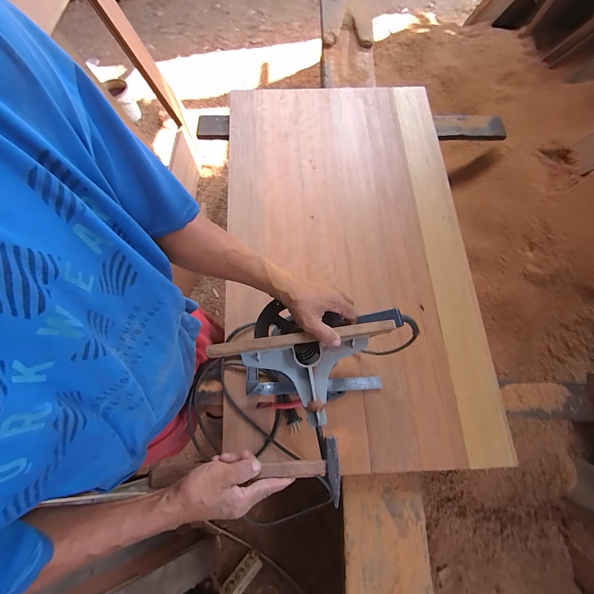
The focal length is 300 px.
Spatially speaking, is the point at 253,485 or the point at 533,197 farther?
the point at 533,197

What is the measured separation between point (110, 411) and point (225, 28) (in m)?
2.65

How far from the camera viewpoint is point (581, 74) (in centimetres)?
97.4

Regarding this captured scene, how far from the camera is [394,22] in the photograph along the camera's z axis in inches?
58.68

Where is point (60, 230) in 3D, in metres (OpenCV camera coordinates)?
(-0.176, -0.050, 0.221)

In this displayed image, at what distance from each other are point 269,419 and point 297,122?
0.85 meters

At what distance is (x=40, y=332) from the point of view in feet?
0.71

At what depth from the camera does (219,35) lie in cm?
201.8

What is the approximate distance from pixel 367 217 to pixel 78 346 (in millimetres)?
732

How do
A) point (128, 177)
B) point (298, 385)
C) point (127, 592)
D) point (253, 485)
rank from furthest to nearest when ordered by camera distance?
point (127, 592) → point (298, 385) → point (253, 485) → point (128, 177)

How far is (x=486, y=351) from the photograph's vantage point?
2.257ft

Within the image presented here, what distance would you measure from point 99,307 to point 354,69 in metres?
1.16

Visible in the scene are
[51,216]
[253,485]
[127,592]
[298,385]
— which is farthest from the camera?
[127,592]

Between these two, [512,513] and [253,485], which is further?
[512,513]

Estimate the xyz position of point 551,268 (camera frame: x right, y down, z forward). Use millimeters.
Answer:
(705, -78, 825)

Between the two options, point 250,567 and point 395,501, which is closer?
point 395,501

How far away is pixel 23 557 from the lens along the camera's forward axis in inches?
11.27

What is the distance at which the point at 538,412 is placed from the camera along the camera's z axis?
26.80 inches

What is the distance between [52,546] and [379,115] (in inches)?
45.06

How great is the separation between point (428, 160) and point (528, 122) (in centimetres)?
44.4

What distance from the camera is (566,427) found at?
827mm

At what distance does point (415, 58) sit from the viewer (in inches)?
47.35

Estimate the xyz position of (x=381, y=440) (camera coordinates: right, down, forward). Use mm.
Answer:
(181, 310, 642)
